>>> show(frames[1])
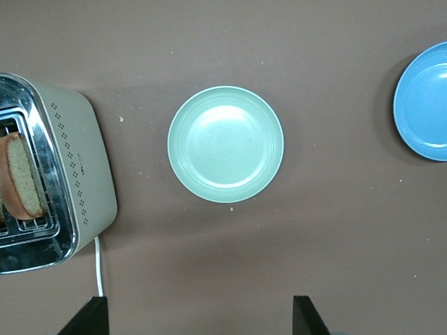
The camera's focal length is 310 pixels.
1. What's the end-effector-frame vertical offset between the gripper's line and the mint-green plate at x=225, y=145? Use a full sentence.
Seen from the wrist camera, the mint-green plate at x=225, y=145 sits off the gripper axis vertically, at 0.096m up.
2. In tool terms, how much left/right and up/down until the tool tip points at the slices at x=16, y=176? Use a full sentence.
Relative to where the gripper currently aims, the slices at x=16, y=176 lie 0.225m left and 0.053m up.
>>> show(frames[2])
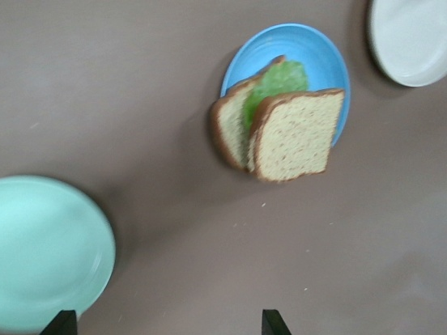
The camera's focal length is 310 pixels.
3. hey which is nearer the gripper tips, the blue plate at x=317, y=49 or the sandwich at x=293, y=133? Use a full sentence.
Of the blue plate at x=317, y=49 and the sandwich at x=293, y=133, the manipulator's fingertips sit nearer to the sandwich.
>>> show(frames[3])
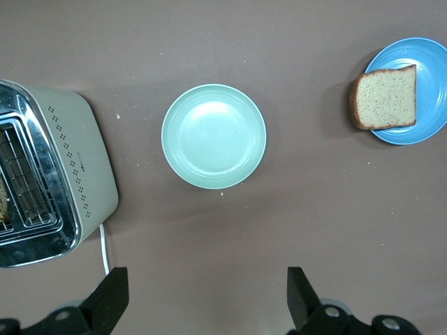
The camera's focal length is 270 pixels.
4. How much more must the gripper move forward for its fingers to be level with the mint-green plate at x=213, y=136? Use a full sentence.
Only counting the approach direction, the mint-green plate at x=213, y=136 is forward of the fingertip plane by 0.376m.
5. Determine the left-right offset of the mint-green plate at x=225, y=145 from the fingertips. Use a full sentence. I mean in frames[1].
The lateral move that lines the hand up with the mint-green plate at x=225, y=145 is 0.017m right.
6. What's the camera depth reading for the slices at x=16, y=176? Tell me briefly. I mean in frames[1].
The slices at x=16, y=176 sit 0.357m from the camera.
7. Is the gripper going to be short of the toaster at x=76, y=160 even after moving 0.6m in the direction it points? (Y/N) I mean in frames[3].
N
